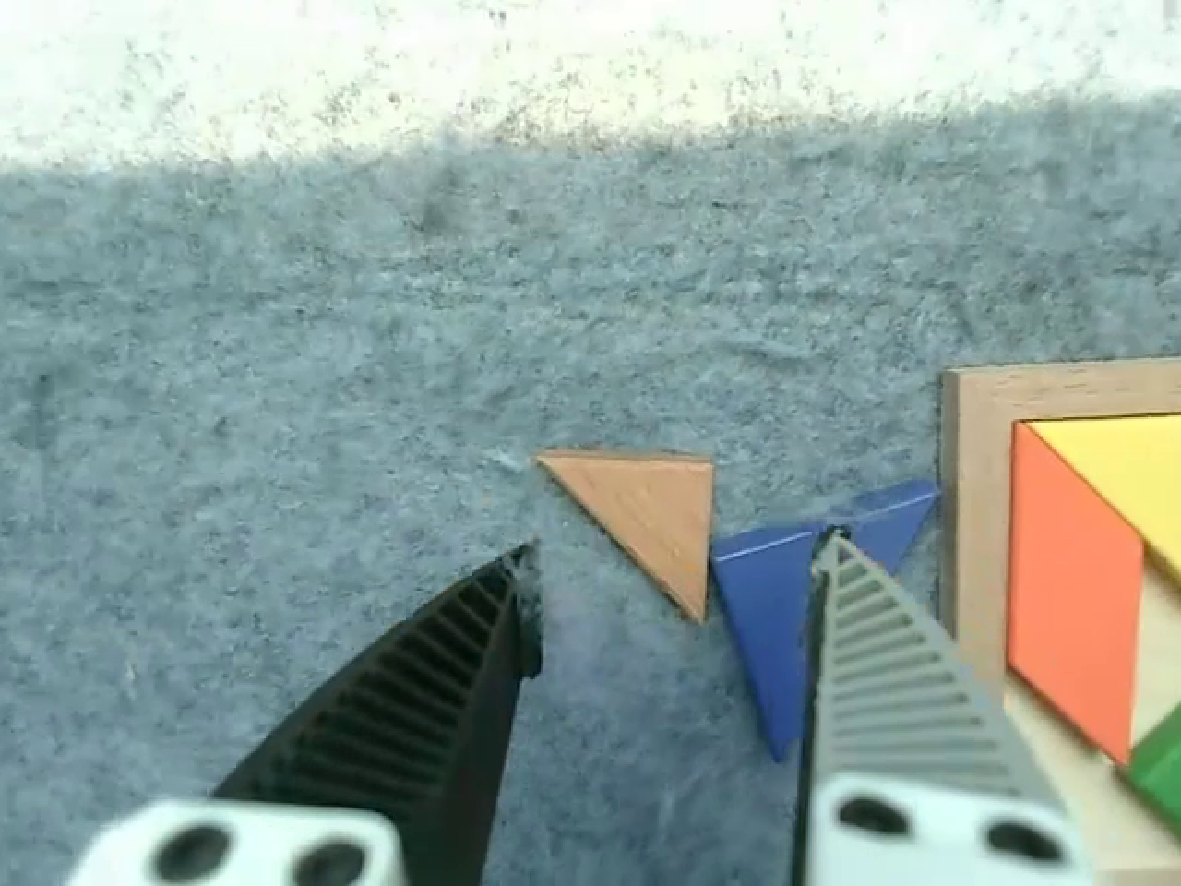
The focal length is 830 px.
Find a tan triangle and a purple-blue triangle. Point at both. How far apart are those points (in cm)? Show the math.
Tan triangle: pixel (648, 517), depth ≈ 16.1 cm
Purple-blue triangle: pixel (785, 598), depth ≈ 16.3 cm
Difference across the image ≈ 3.1 cm
Depth difference = 16.3 − 16.1 = 0.2 cm
Total distance = √(difference across the image² + depth difference²) = √(3.1² + 0.2²) = 3.1 cm
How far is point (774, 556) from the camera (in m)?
0.162
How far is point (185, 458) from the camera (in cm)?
16.7
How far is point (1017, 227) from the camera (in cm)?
15.9
